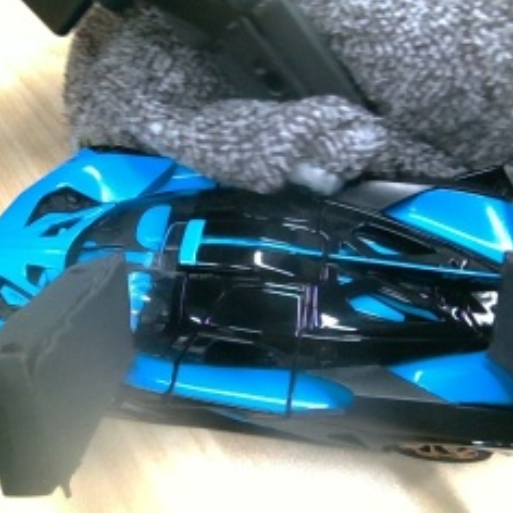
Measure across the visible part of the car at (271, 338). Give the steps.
True size ≈ 5.5 cm
Endpoints: (264, 433), (284, 192)
Size in the image = √((284 − 264)² + (433 − 192)²) = 242 px
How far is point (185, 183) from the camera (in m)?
0.12
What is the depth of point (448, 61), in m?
0.10
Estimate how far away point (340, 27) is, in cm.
10.9
